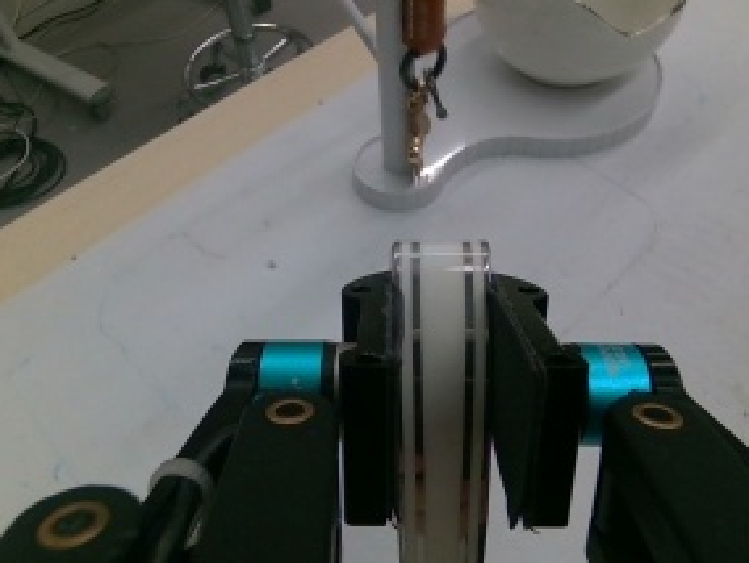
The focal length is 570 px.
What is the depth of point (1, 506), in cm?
26.4
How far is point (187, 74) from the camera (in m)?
1.298
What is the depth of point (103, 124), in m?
1.402
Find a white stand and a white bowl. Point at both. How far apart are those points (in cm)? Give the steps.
White stand: at (524, 117), depth ~ 37.8 cm
White bowl: at (574, 30), depth ~ 33.3 cm
Gap across the image ~ 4.2 cm
Depth gap = 37.8 - 33.3 = 4.5 cm
Distance = sqrt(gap across the image**2 + depth gap**2) = sqrt(4.2**2 + 4.5**2) = 6.2 cm
